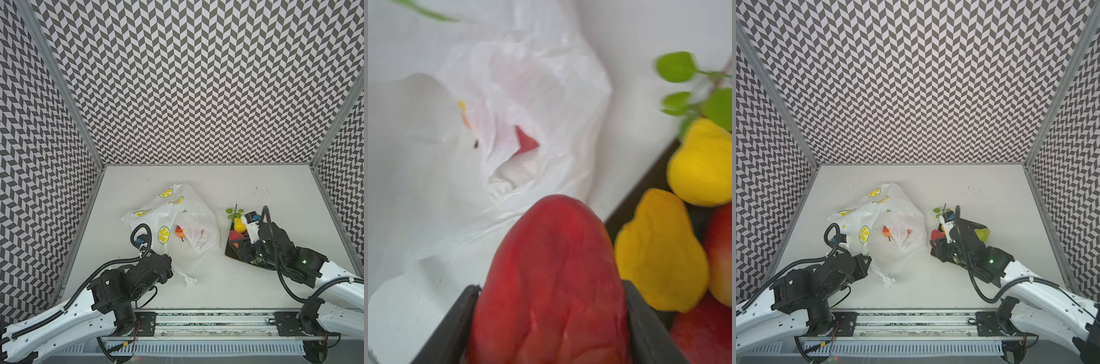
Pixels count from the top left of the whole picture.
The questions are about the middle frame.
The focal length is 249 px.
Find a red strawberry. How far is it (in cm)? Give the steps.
Pixel: (550, 250)
Endpoints: (486, 281), (622, 281)
Size in the image = 622 - 486 = 136 px
True size ≈ 4.2 cm
Distance from the camera = focal length × true size / size in the image = 249 × 4.2 / 136 = 7.7 cm
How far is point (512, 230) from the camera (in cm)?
8.9
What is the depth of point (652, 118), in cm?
25.7
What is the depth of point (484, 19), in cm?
18.8
